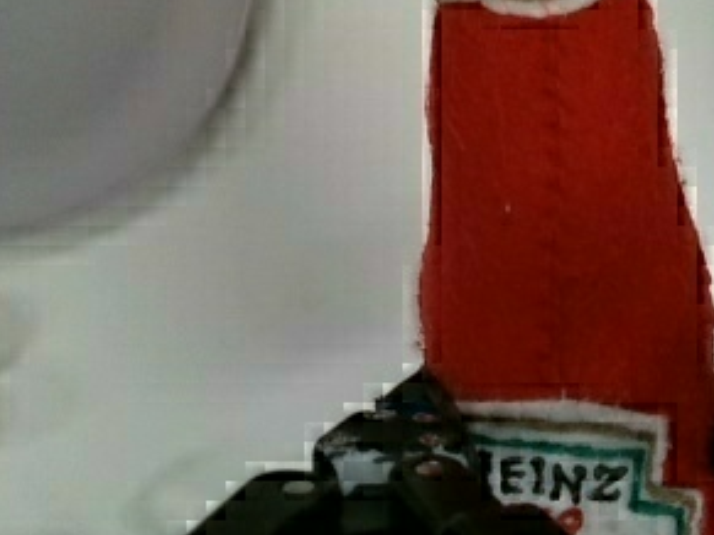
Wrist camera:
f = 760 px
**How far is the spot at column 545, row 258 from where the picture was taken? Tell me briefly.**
The range from the camera to the spot at column 545, row 258 is 13.9cm.

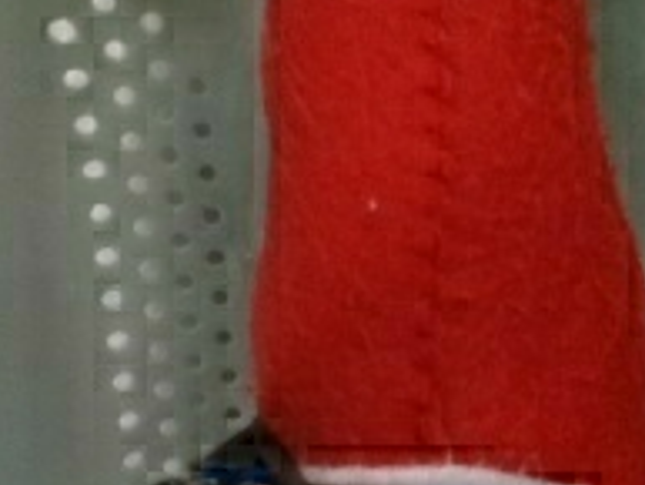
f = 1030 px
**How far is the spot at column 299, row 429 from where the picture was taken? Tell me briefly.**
The range from the camera to the spot at column 299, row 429 is 13.9cm.

